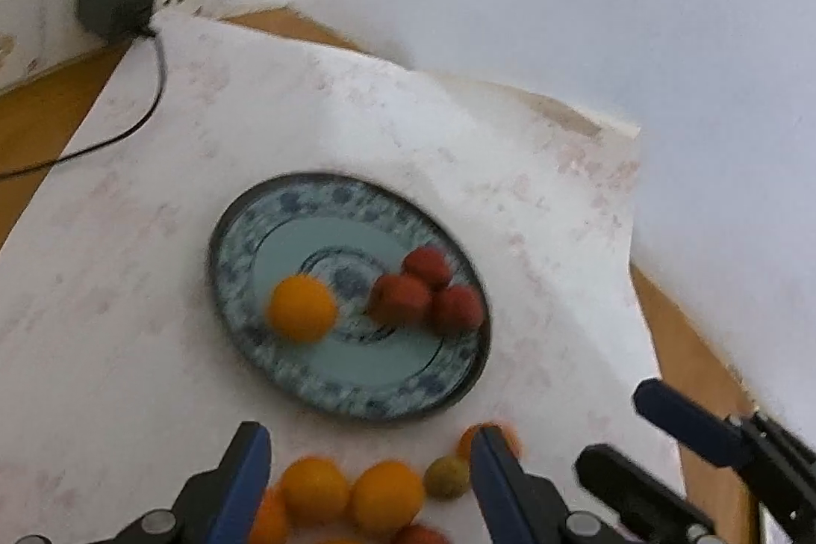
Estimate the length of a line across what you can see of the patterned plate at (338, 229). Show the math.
Physical size ≈ 17.4 cm
Edges: (236, 200), (463, 396)
Size in pixels = √((463 - 236)² + (396 - 200)²) = 300 px
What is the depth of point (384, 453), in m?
0.232
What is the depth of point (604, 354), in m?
0.349
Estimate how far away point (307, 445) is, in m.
0.218
